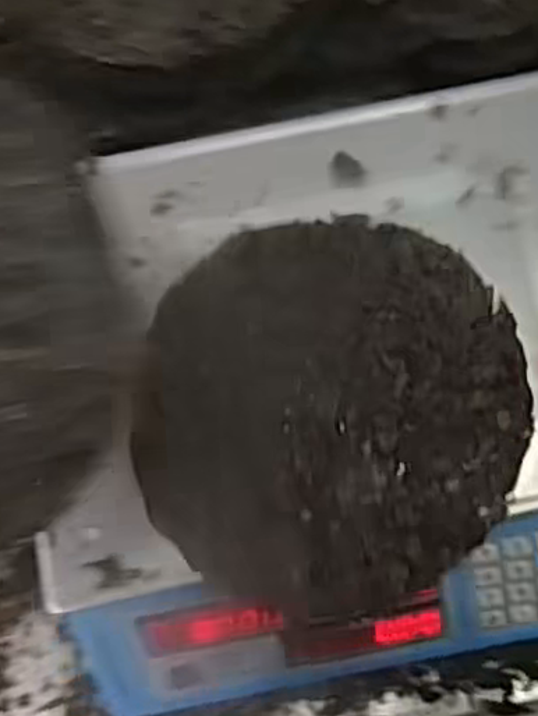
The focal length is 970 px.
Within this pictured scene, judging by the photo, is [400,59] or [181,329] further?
[400,59]

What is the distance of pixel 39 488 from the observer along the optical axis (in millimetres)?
365

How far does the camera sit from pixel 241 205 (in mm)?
514

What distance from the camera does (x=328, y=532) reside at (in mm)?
461

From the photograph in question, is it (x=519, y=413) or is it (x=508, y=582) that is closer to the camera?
(x=519, y=413)

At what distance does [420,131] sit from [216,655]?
1.019ft

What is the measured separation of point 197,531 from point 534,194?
248 millimetres

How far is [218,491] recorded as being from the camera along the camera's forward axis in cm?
47.6

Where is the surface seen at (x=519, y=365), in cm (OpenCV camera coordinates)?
(12.7, 0.4, 47.7)

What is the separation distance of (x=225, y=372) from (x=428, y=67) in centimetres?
31.2

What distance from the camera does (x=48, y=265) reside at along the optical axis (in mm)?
353

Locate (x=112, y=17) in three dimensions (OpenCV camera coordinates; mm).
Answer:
(-89, -198, 575)

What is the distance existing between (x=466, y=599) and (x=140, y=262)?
0.835 feet

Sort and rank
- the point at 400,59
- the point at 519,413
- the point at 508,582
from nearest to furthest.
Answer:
the point at 519,413, the point at 508,582, the point at 400,59

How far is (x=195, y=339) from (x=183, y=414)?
0.037m

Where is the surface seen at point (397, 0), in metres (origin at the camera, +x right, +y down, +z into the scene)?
(0.084, -0.230, 0.615)

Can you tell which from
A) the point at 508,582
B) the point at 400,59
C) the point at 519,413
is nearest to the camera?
the point at 519,413

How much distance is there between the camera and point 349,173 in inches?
19.95

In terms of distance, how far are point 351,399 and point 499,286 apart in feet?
0.329

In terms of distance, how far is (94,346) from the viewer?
0.363 meters

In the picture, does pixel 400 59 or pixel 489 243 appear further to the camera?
pixel 400 59

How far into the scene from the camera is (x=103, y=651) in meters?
0.538

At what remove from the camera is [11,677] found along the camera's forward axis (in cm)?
67.3
